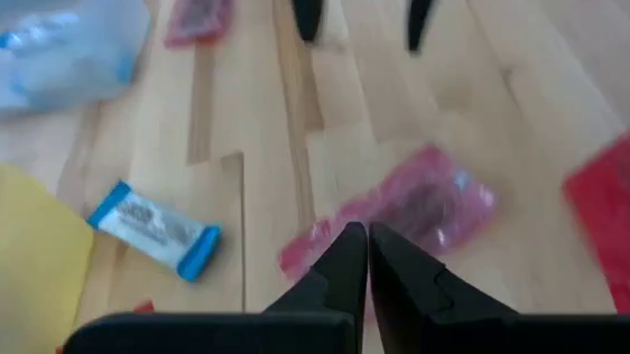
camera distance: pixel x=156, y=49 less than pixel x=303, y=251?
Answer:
No
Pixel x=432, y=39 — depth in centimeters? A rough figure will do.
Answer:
25 centimeters
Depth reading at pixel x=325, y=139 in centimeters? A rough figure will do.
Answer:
24 centimeters
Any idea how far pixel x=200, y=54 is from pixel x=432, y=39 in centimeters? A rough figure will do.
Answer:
19 centimeters
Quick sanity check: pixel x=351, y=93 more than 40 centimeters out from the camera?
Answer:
No
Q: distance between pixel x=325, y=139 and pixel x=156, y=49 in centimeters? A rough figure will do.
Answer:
20 centimeters
